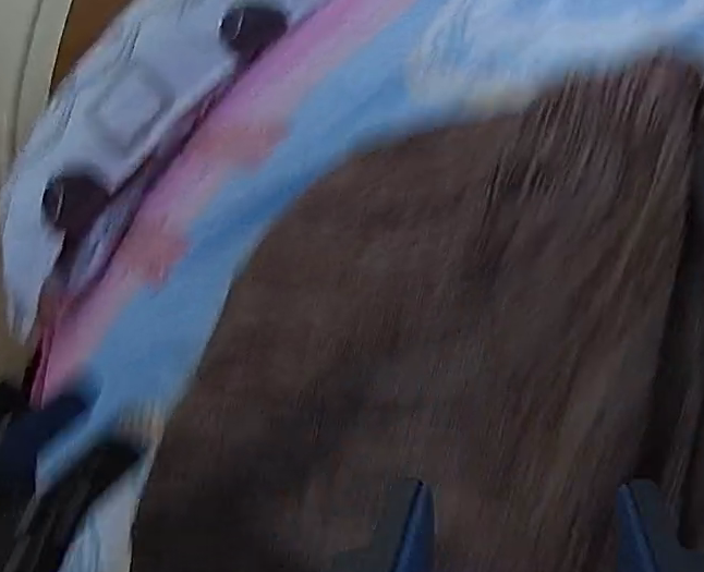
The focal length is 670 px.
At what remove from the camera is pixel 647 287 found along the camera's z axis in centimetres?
15.9

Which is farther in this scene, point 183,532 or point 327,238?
point 327,238

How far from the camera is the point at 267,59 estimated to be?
735 mm

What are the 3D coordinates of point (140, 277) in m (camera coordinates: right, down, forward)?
(-0.182, -0.009, 0.552)

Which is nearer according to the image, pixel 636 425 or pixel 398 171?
pixel 636 425

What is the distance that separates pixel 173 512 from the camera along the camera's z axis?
9.03 inches

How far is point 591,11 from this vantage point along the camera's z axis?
0.334 m

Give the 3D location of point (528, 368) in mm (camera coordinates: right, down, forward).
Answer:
(46, 22, 171)

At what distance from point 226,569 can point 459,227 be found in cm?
14.1

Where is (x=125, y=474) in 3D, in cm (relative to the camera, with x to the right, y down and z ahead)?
(-8.0, 6.2, 21.5)

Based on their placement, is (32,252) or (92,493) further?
(32,252)

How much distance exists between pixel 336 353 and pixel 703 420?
0.406ft

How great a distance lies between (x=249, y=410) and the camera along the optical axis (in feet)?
0.771

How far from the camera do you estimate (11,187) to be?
70.6cm

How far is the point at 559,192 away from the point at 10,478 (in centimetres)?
24.9

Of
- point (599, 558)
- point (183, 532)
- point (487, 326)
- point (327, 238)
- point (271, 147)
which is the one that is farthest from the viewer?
point (271, 147)

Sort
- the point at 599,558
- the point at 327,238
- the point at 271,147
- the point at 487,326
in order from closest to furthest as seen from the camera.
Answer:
the point at 599,558 → the point at 487,326 → the point at 327,238 → the point at 271,147

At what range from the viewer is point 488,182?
0.225 meters

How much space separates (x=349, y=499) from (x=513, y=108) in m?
0.151

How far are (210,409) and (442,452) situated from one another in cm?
10.5

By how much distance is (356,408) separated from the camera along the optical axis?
0.687ft

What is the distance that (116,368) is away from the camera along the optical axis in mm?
470
